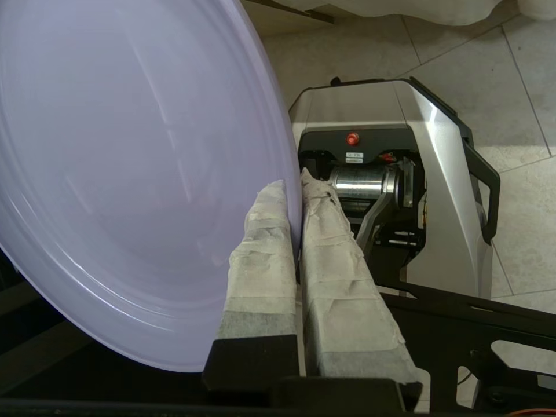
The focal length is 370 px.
What's the camera depth reading for the point at (x=445, y=66)? Answer: Approx. 94.9 centimetres.
In this picture, how far from the camera is the point at (x=493, y=96)? Answer: Approx. 91.9 centimetres.
Which is farther out, the point at (x=337, y=55) or the point at (x=438, y=257)? Answer: The point at (x=337, y=55).
Is the point at (x=325, y=155) less than 200 centimetres from the camera? Answer: Yes.
Work out how far the point at (x=503, y=97) is from the camera's viewpoint. Answer: Approx. 91.1 centimetres.
Find the depth of the point at (x=493, y=45). Answer: Approx. 88.9 centimetres.
